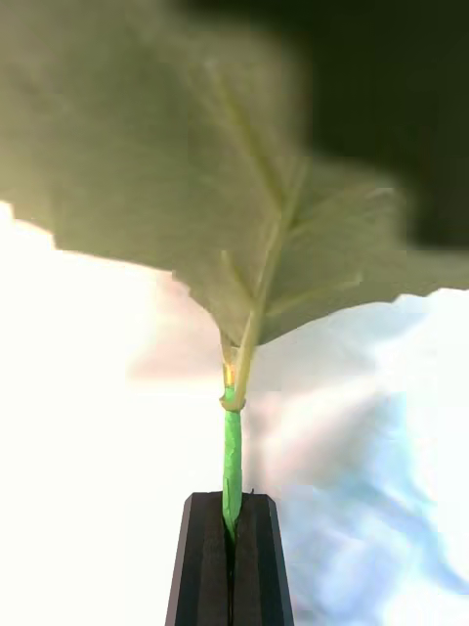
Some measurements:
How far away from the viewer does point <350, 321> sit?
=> ~0.122 meters
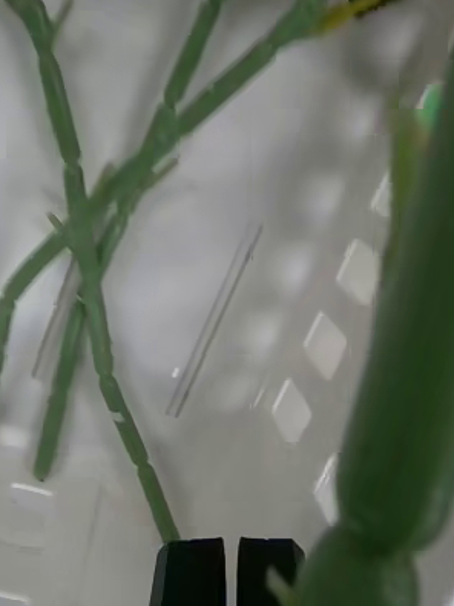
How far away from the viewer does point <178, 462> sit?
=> ~0.204 meters
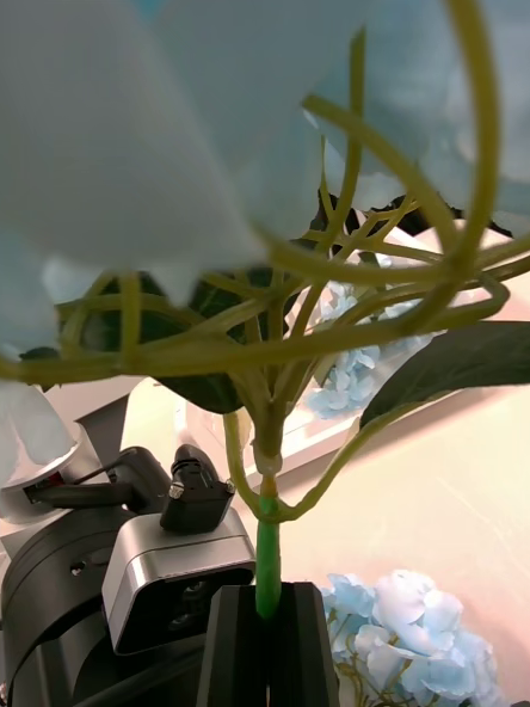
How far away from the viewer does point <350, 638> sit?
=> ~0.326 meters
